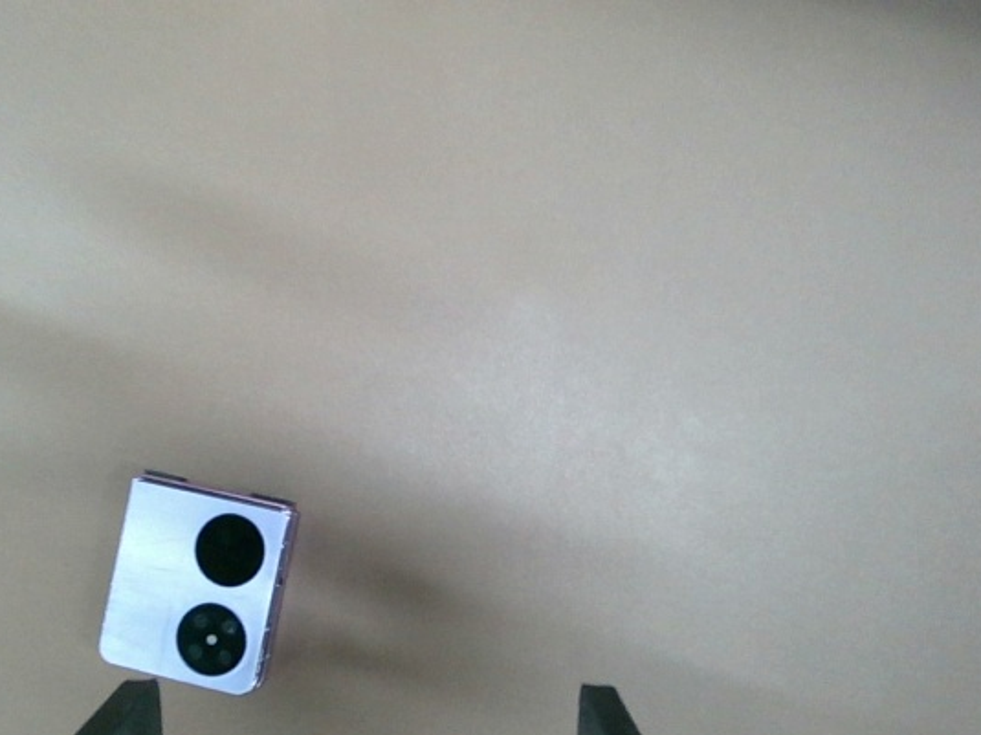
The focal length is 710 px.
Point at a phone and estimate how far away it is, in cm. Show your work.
Location: (198, 585)
Edge pixels: (176, 681), (217, 491)
Apparent size = √((217 − 176)² + (681 − 491)²) = 194 px
Physical size ≈ 8.6 cm
Distance = focal length × physical size / apparent size = 710 × 8.6 / 194 = 31.5 cm
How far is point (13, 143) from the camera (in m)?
0.343
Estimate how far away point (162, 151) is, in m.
0.337
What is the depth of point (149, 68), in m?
0.339
